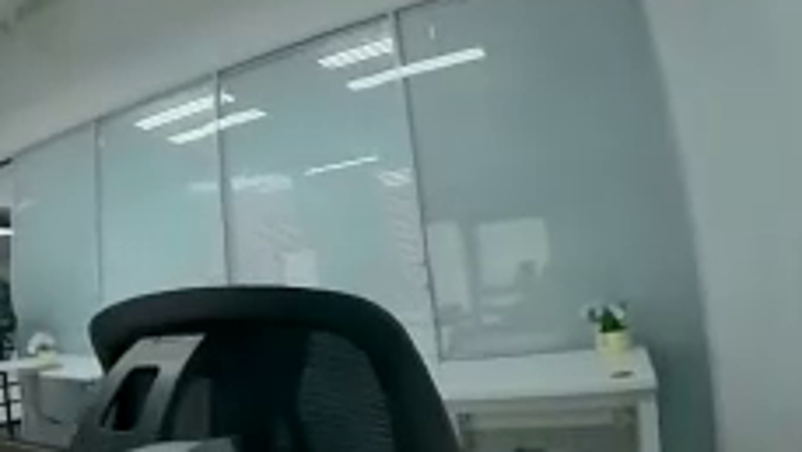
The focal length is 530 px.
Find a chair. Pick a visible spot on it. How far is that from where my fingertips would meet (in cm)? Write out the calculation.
Where the fingertips would meet: pixel (345, 445), depth ~ 10.7 cm
Chair: pixel (285, 369), depth ~ 36.2 cm
Forward = object depth - fingertip depth = 36.2 - 10.7 = 25.5 cm
Right of the fingertips ~ -5.9 cm
Down from the fingertips ~ 7.0 cm
Straight-line distance = sqrt(forward**2 + right**2 + down**2) = sqrt(25.5**2 + (-5.9)**2 + 7.0**2) = 27.1 cm
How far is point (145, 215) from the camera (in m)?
2.951
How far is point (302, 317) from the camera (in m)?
0.362
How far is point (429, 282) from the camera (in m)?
2.203
